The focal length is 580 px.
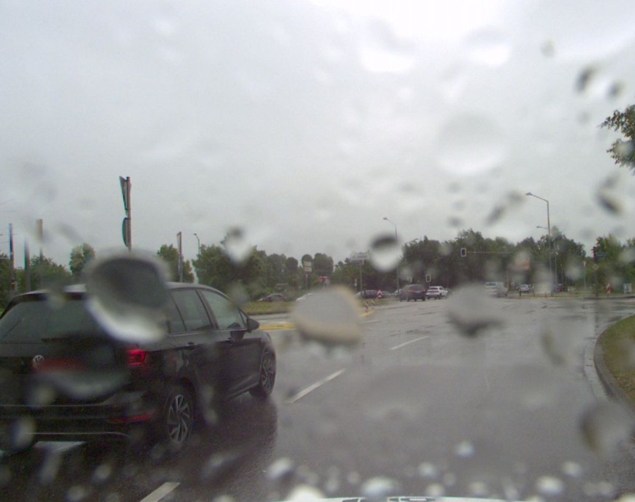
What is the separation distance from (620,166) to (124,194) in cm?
1063

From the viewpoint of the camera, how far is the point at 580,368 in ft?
30.3

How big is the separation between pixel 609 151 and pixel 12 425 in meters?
13.0

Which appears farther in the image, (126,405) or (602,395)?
(602,395)

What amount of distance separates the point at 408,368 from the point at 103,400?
643 centimetres

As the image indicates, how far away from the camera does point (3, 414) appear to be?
4698 mm

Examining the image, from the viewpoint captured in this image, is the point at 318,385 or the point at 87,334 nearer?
the point at 87,334

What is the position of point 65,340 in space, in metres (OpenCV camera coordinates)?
(-1.95, 0.71, 4.83)

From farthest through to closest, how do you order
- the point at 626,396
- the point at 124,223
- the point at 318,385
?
1. the point at 124,223
2. the point at 318,385
3. the point at 626,396

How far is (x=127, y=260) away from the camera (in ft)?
40.3

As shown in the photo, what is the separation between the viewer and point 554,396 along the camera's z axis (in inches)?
280

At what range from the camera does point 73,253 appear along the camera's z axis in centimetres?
8279

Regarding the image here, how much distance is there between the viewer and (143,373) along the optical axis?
4763 mm

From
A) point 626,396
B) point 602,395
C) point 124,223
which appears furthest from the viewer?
point 124,223

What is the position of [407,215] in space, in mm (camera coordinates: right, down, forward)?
(5796, -2165, 36335)

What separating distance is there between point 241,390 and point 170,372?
2.48 metres

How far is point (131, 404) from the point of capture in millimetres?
4699

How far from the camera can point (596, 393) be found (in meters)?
7.24

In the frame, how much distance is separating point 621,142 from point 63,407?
13411 millimetres

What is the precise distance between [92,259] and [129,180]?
7512cm

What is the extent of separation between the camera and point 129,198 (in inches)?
491

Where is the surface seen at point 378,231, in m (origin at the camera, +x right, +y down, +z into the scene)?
(4.07, -1.16, 36.93)

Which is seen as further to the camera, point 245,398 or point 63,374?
point 245,398
